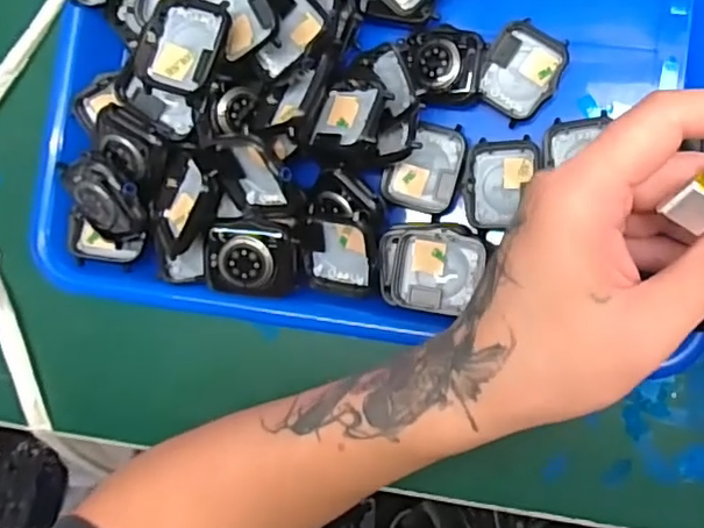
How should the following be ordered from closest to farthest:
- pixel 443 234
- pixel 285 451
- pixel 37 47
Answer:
1. pixel 285 451
2. pixel 443 234
3. pixel 37 47

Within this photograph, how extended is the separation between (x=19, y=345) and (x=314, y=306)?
175 millimetres

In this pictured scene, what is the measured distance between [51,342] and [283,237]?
6.34 inches

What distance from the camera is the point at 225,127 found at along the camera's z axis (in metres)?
0.31

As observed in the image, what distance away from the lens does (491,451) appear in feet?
1.01

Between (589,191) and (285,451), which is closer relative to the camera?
(589,191)

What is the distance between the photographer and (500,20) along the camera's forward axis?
31.3 cm

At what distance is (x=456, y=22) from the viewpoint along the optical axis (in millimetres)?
322

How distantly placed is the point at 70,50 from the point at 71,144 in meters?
0.05

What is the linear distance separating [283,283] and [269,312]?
0.051ft

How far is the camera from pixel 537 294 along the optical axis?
204 millimetres

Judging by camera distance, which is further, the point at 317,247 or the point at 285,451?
the point at 317,247

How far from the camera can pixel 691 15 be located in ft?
0.92

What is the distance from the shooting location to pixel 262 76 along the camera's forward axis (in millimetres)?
310

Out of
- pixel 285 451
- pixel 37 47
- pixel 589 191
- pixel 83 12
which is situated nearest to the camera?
pixel 589 191

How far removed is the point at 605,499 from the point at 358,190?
190mm

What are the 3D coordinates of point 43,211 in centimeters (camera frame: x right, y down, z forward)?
(-15.0, -2.9, 35.7)

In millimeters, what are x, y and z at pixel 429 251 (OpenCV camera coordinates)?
(39, -7, 309)

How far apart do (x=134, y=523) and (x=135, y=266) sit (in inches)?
4.60

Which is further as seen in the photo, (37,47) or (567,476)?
(37,47)

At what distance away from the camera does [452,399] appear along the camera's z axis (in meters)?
0.23

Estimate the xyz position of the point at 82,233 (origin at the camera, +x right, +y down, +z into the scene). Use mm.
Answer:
(-132, -18, 357)

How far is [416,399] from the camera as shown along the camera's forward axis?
0.23 meters
